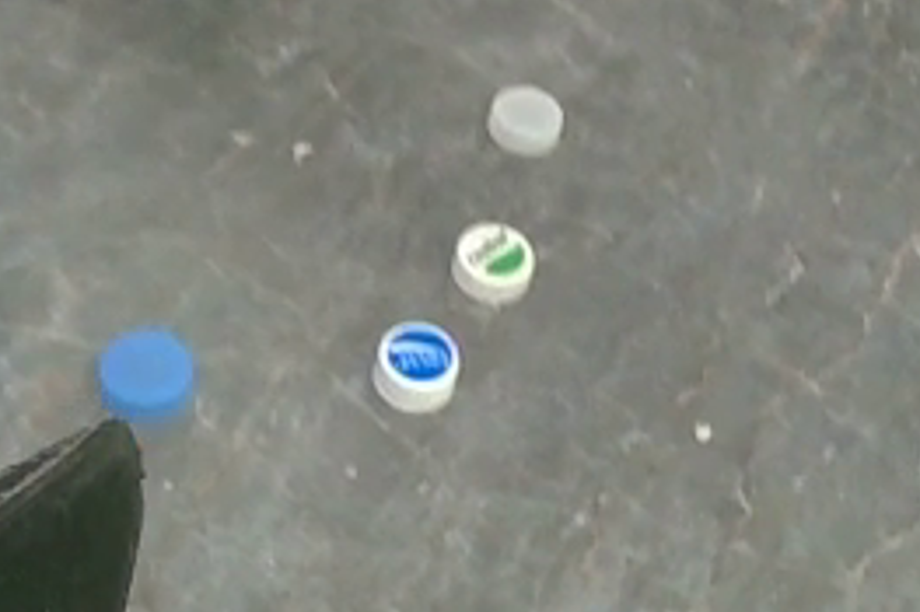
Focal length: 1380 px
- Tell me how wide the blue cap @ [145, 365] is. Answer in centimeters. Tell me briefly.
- Edge to edge, the blue cap @ [145, 365] spans 3.2 centimeters.
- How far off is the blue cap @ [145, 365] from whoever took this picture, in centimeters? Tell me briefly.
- The camera is separated from the blue cap @ [145, 365] by 48.0 centimeters.
